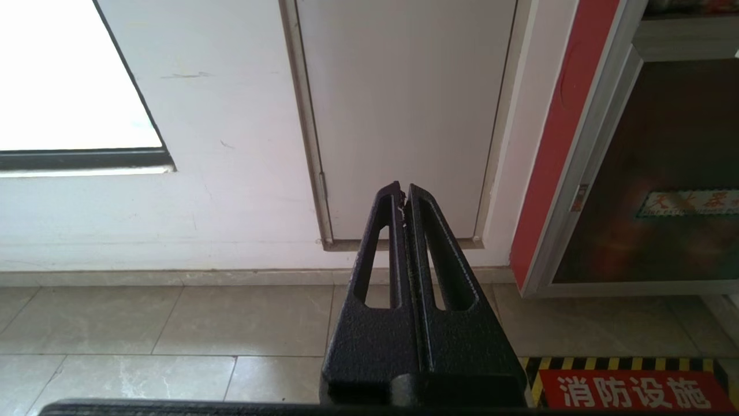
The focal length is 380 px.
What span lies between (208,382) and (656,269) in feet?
4.687

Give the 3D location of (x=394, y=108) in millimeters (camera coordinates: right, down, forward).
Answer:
(63, -276, 1024)

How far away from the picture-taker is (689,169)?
0.867 m

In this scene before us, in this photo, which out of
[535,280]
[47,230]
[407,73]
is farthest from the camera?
[47,230]

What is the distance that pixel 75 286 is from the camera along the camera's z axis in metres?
1.496

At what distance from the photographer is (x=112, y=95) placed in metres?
1.055

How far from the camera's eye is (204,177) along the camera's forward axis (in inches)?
45.32

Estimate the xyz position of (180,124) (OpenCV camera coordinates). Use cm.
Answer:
(-53.3, -23.8, 103.7)

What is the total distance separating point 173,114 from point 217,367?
809mm

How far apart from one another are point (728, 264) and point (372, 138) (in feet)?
3.630

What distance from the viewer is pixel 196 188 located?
3.866 feet

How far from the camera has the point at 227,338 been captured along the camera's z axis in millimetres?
1292

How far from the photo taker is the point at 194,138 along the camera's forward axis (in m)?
1.065

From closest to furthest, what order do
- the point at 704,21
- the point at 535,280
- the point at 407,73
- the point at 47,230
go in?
the point at 704,21 < the point at 407,73 < the point at 535,280 < the point at 47,230

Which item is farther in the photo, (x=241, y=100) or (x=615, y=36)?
(x=241, y=100)

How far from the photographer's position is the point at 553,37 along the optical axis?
863 mm

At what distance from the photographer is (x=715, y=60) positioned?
2.324ft

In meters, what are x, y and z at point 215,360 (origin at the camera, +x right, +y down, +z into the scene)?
(-0.523, 0.507, 1.234)

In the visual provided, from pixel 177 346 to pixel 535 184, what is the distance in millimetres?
1286

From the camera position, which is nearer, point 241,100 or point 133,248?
point 241,100

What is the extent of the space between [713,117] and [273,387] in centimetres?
133.1

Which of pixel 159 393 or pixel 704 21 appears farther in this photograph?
pixel 159 393

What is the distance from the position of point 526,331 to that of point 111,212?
147.2 cm
